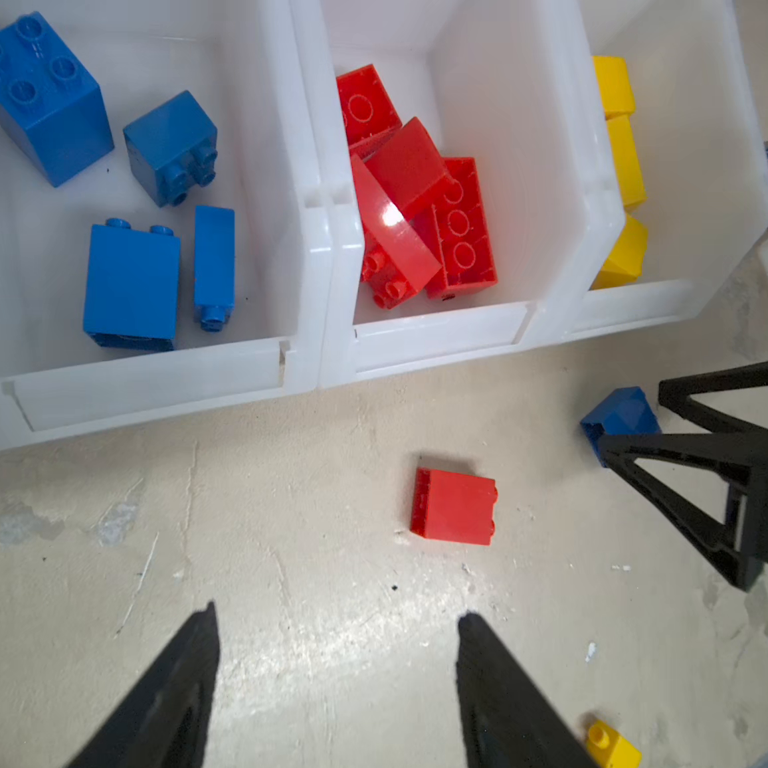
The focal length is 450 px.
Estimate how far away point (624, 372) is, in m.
0.291
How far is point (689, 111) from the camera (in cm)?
24.8
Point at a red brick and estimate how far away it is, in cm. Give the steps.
Pixel: (454, 505)
Edges: (412, 501), (493, 511)
Size in pixels = √((493 - 412)² + (511 - 501)²) = 82 px
True size ≈ 4.2 cm
Distance from the camera = focal length × true size / size in pixels = 450 × 4.2 / 82 = 23.0 cm
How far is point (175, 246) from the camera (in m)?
0.176
